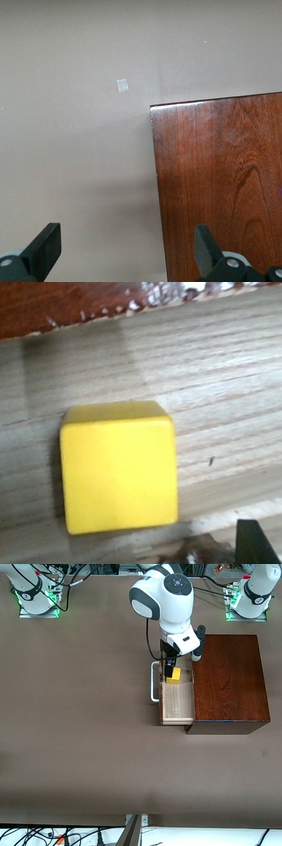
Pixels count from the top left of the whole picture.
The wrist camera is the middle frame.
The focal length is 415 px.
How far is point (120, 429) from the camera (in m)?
0.18
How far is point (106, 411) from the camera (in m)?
0.20
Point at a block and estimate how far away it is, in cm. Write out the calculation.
Position in the image: (119, 466)
Edge pixels: (60, 471), (176, 462)
Size in pixels = √((176 − 60)² + (471 − 462)²) = 116 px
True size ≈ 5.1 cm
Depth = focal length × true size ÷ size in pixels = 415 × 5.1 ÷ 116 = 18.2 cm
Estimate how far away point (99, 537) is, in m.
0.20
